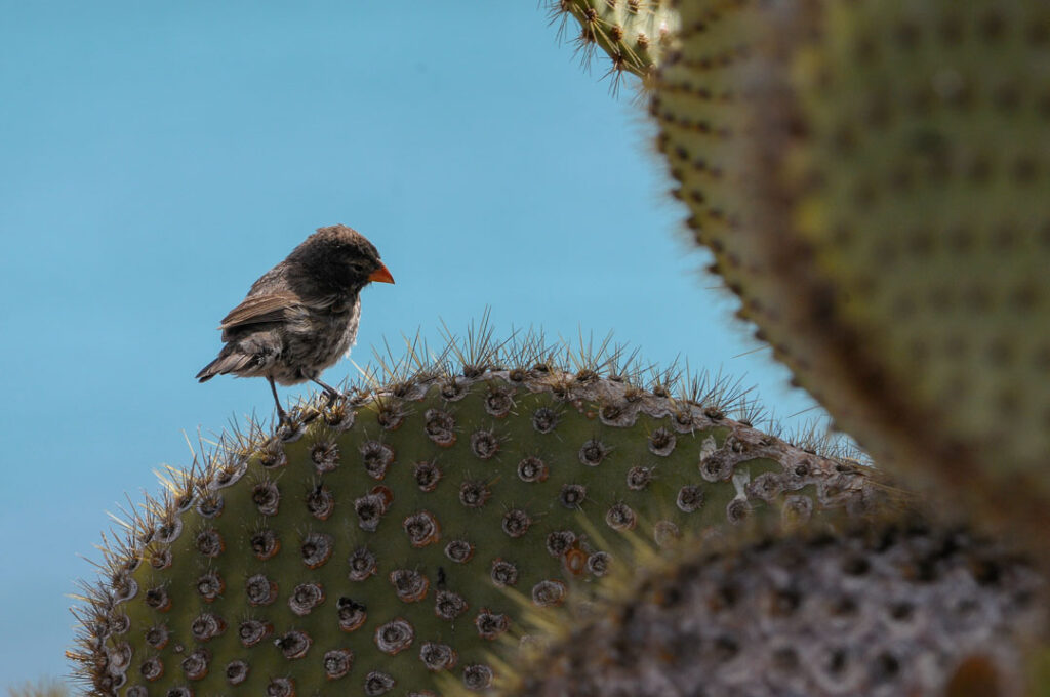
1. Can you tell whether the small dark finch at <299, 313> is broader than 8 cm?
No
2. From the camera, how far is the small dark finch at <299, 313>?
70.5 cm.
